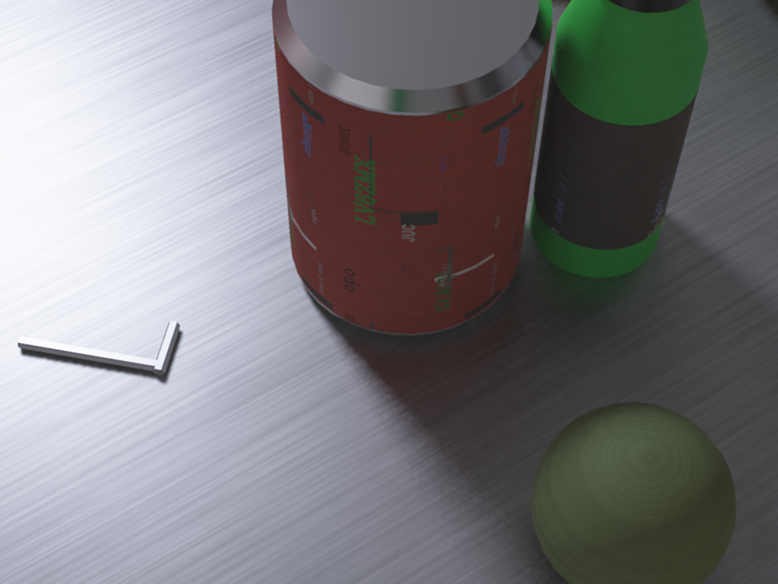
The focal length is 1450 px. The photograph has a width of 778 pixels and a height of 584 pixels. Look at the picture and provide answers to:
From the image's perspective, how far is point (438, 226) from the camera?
1.315ft

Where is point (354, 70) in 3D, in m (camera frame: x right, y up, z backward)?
(-0.009, 0.056, -0.364)

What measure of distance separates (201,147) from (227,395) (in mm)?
99

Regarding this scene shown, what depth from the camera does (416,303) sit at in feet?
1.414

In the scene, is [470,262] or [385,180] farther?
[470,262]

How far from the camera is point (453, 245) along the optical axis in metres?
0.411

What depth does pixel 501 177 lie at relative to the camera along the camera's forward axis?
1.304 ft

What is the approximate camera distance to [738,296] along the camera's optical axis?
45.9cm

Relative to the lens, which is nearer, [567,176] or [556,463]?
[556,463]

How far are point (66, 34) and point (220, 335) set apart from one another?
0.144 metres

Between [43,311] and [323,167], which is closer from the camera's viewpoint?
[323,167]

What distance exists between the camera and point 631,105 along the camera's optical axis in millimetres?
396

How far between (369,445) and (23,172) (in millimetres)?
156

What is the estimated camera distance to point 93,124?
0.498m

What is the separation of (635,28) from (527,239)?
106mm

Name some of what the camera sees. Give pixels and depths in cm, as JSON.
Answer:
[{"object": "hex key", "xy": [110, 357], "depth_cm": 44.1}]

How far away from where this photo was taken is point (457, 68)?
0.365m

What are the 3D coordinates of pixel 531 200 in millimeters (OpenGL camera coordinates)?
(47, 30, -481)
